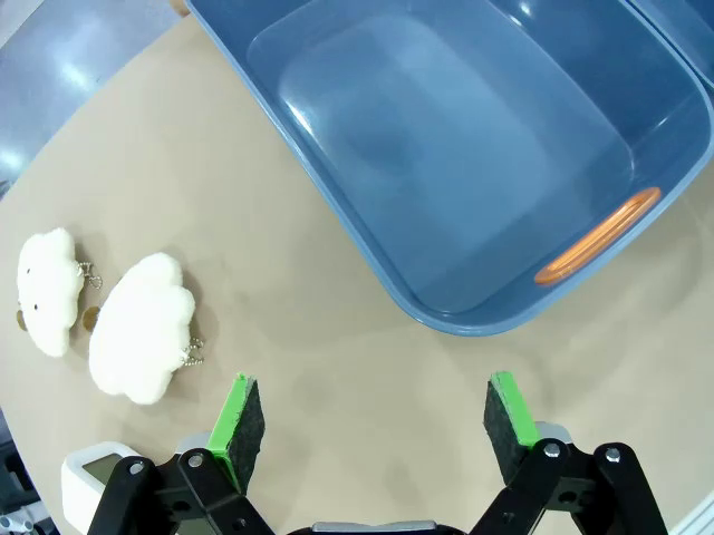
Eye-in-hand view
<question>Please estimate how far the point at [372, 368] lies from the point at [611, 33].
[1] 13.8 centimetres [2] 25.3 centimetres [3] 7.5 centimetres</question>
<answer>[2] 25.3 centimetres</answer>
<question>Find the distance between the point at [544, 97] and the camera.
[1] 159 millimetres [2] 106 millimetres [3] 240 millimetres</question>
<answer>[3] 240 millimetres</answer>
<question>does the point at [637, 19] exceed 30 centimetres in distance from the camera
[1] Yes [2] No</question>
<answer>[2] No</answer>
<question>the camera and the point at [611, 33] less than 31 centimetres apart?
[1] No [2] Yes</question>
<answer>[2] Yes</answer>
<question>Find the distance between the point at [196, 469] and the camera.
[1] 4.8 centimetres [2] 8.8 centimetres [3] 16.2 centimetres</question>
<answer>[2] 8.8 centimetres</answer>
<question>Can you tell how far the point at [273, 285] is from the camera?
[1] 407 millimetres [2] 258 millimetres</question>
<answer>[2] 258 millimetres</answer>
